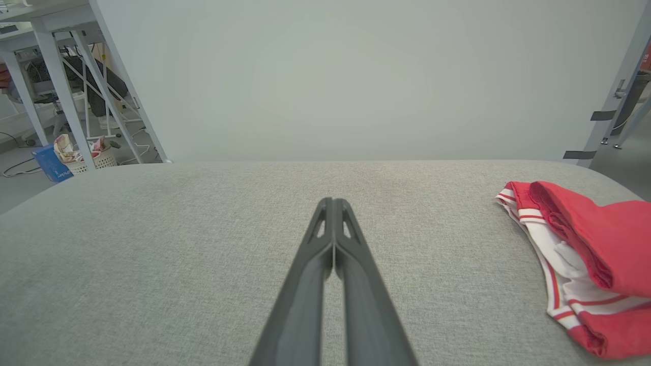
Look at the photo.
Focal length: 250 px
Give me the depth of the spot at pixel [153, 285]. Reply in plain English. In this image, the depth of the spot at pixel [153, 285] is roughly 25.2 cm.
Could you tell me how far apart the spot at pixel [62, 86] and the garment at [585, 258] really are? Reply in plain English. The distance from the spot at pixel [62, 86] to the garment at [585, 258] is 154.4 cm.
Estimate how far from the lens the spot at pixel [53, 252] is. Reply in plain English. Relative to the camera, the spot at pixel [53, 252] sits at a depth of 31.2 cm.
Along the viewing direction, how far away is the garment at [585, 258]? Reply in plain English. The garment at [585, 258] appears at a camera distance of 18.9 cm.
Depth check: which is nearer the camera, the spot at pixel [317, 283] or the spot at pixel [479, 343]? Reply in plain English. Of the two, the spot at pixel [317, 283] and the spot at pixel [479, 343], the one nearest the camera is the spot at pixel [317, 283].
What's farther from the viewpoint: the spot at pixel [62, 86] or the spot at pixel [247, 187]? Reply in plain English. Comparing the spot at pixel [62, 86] with the spot at pixel [247, 187], the object at greater depth is the spot at pixel [62, 86].
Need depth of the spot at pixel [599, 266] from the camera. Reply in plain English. The camera is separated from the spot at pixel [599, 266] by 17.9 cm.
